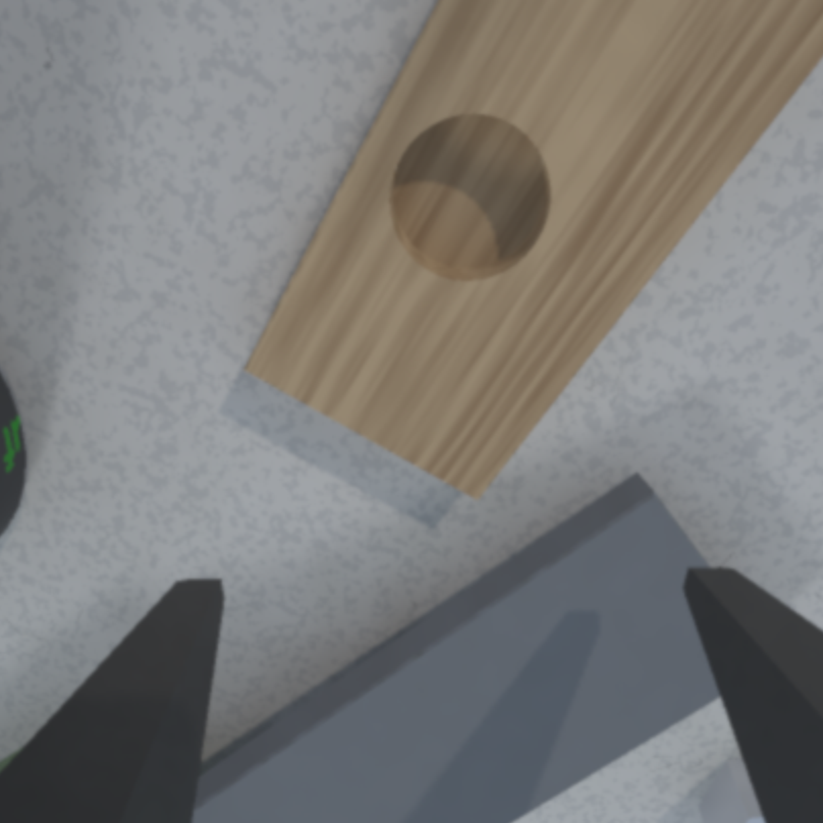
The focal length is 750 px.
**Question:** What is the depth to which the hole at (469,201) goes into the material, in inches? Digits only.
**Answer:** 0.3

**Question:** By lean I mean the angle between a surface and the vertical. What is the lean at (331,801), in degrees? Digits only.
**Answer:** 81

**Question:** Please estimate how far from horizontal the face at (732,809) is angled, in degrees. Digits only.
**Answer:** 90

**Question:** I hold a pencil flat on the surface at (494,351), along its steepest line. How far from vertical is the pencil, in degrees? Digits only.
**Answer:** 90

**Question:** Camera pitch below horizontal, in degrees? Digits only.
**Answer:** 65

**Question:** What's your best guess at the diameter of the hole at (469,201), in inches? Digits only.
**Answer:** 0.8

